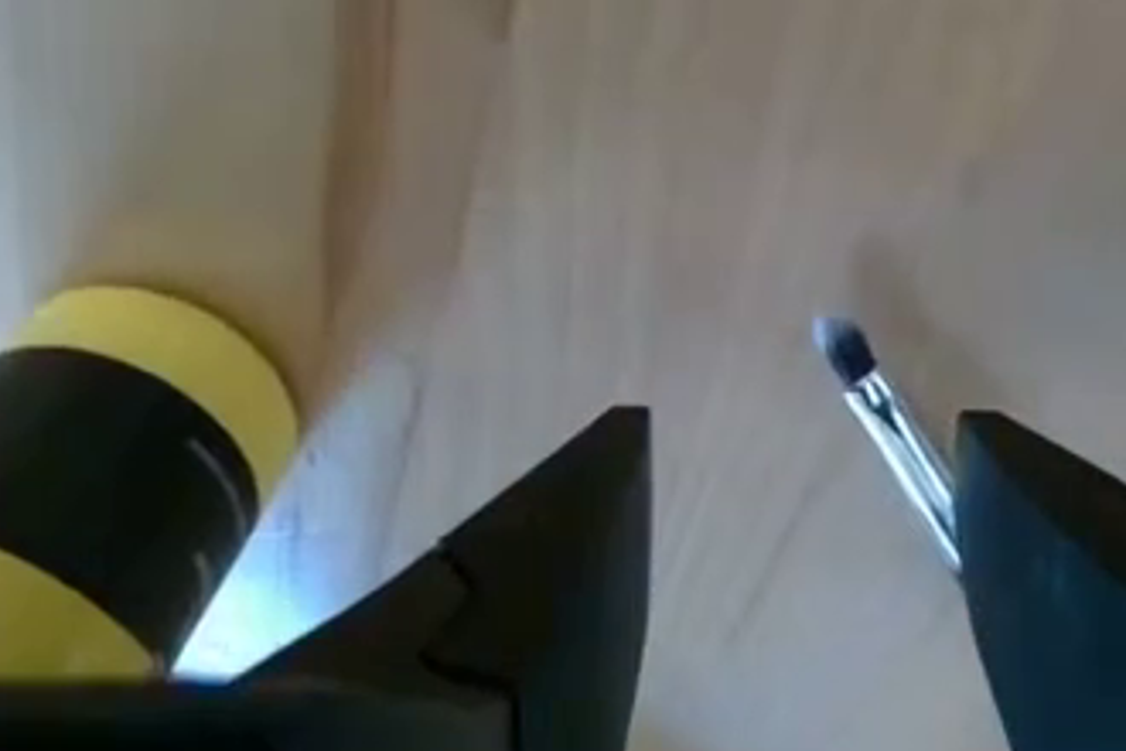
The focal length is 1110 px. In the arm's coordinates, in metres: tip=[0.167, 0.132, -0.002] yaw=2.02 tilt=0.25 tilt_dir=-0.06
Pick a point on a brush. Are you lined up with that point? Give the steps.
Brush: at (871, 397)
Going straight down, the gripper lands at: (824, 368)
Offset right in the picture ≈ 0.005 m
Offset up in the picture ≈ -0.004 m
Picture right, in the arm's axes = (cos(yaw), sin(yaw)) = (cos(2.02), sin(2.02)) = (-0.434, 0.901)
Picture up, in the arm's axes = (-sin(yaw), cos(yaw)) = (-0.901, -0.434)
Move = offset right × picture right + offset up × picture up = 0.005 × (-0.434, 0.901) + (-0.004) × (-0.901, -0.434) = (0.001, 0.006) m
Target = tip + move = (0.167, 0.132) + (0.001, 0.006) = (0.168, 0.138) m
Length of the move = √(0.001² + 0.006²) = 0.006 m
Lined up (within 0.02 m)? 0.006 < 0.02, so yes
